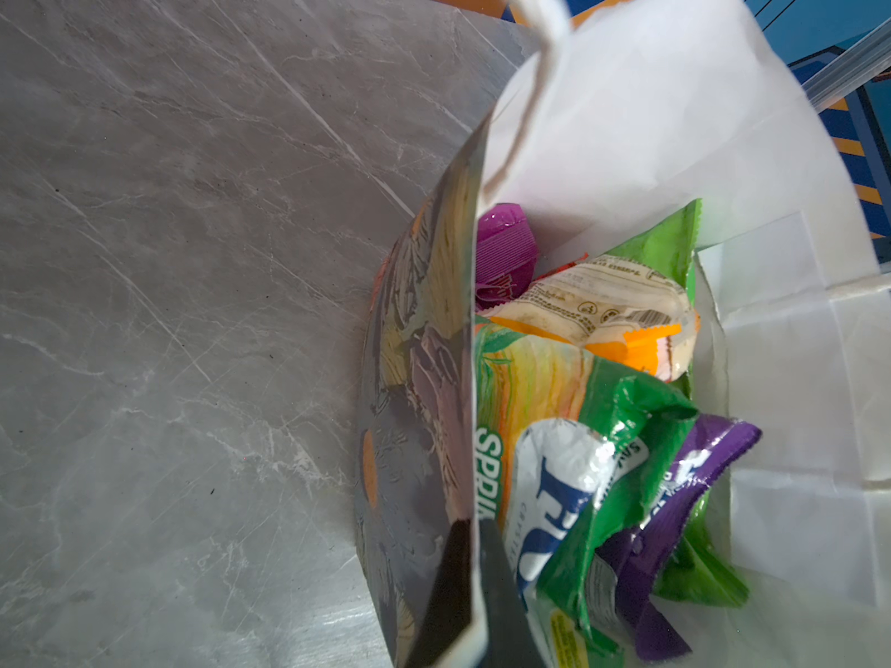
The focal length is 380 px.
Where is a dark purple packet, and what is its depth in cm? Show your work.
Pixel: (634, 553)
Edge pixels: (631, 636), (704, 414)
Span in the image = sqrt((704 - 631)**2 + (636 - 414)**2) = 234 px
Real span ~ 8.7 cm
Depth = focal length * real span / span in the image = 380 * 8.7 / 234 = 14.1 cm
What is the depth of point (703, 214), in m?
0.174
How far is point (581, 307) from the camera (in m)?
0.154
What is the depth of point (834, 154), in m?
0.129
